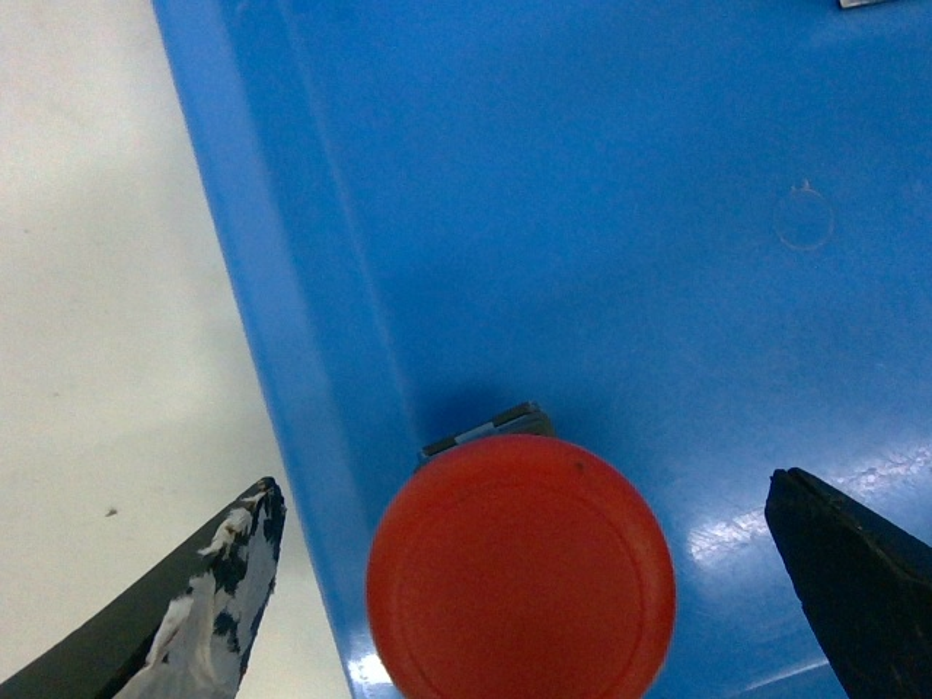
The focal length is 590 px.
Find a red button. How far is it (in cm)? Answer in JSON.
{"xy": [520, 570], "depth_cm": 7.7}
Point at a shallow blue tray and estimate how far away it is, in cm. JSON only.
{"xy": [581, 176], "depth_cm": 15.7}
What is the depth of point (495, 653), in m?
0.074
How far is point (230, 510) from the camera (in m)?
0.087
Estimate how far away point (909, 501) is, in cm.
15.1
